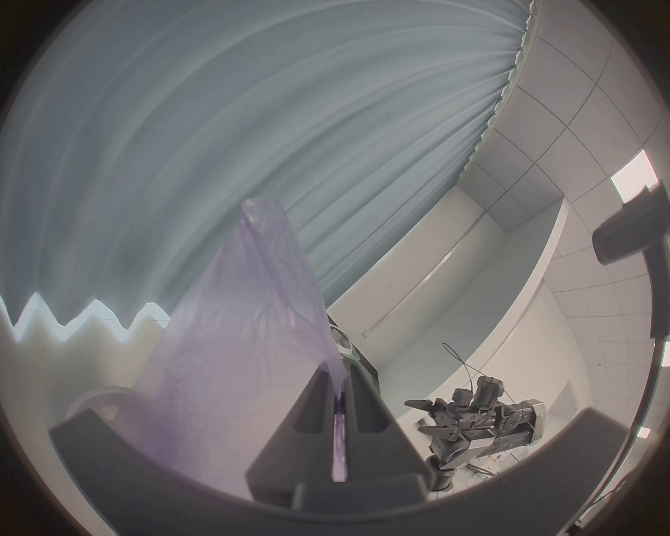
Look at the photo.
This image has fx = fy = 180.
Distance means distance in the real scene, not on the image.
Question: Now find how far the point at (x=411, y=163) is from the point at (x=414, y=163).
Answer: 3.9 cm.

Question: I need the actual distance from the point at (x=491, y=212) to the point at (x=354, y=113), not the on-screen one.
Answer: 253.2 cm.

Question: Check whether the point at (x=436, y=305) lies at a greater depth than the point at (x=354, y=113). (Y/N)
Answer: Y.

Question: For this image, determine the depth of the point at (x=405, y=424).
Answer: 96.8 cm.

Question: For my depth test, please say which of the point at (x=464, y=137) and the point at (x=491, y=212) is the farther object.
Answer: The point at (x=491, y=212).

